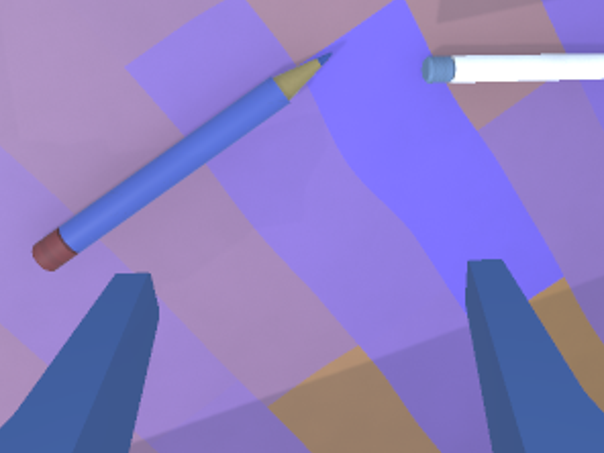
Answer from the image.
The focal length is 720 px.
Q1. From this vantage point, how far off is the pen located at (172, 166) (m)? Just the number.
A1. 0.232

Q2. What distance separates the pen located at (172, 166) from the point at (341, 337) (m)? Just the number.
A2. 0.104

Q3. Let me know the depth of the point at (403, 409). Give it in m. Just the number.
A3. 0.316

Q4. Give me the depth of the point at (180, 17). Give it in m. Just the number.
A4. 0.221

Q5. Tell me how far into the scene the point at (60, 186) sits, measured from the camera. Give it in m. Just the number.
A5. 0.239

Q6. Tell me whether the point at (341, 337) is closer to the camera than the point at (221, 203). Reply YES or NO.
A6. NO

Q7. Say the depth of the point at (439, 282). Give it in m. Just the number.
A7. 0.290

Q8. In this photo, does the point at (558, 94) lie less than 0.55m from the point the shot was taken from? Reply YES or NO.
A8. YES

